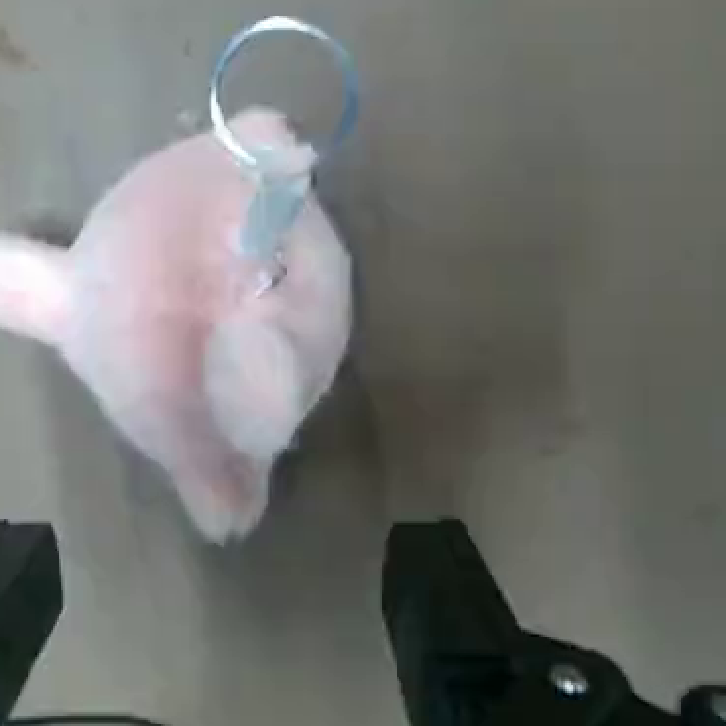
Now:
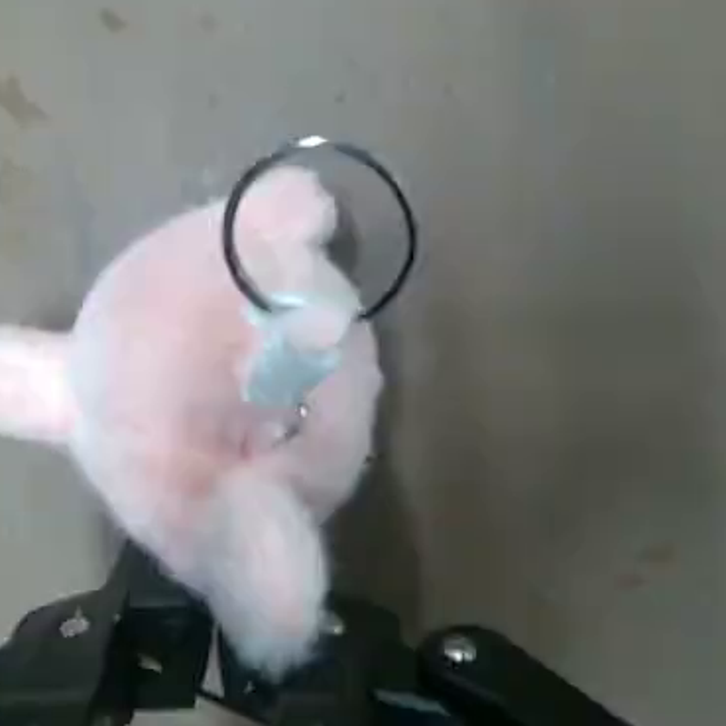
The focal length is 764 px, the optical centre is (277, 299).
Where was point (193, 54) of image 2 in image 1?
[169, 4]
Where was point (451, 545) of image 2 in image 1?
[402, 430]
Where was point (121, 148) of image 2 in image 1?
[106, 91]
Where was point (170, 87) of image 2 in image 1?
[149, 35]
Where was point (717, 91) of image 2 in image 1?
[625, 40]
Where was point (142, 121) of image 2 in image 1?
[125, 66]
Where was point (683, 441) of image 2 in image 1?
[591, 338]
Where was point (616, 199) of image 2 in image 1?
[540, 135]
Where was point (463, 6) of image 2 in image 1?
out of view
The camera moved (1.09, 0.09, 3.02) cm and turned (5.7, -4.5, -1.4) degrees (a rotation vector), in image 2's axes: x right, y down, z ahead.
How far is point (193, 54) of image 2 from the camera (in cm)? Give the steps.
Match in image 1: (169, 4)
Lens distortion: small
With the camera's turn undone = (169, 4) rotated by (-5.7, 4.5, 1.4) degrees = (238, 89)
Shift in x = 238 - 193 = 45 px
Pixels from centre = 238 - 277 = -39 px
Depth = (focal length * move right - pixels from centre * move ahead) / shift = (764 * 1.09 - (-39) * 3.02) / 45 = (832.76 - (-117.78)) / 45 = 950.54 / 45 = 21.1 cm
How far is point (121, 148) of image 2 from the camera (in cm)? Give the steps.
Match in image 1: (106, 91)
Lens distortion: small
With the camera's turn undone = (106, 91) rotated by (-5.7, 4.5, 1.4) degrees = (175, 170)
Shift in x = 175 - 121 = 54 px
Pixels from centre = 175 - 277 = -102 px
Depth = (focal length * move right - pixels from centre * move ahead) / shift = (764 * 1.09 - (-102) * 3.02) / 54 = (832.76 - (-308.04)) / 54 = 1140.8 / 54 = 21.1 cm
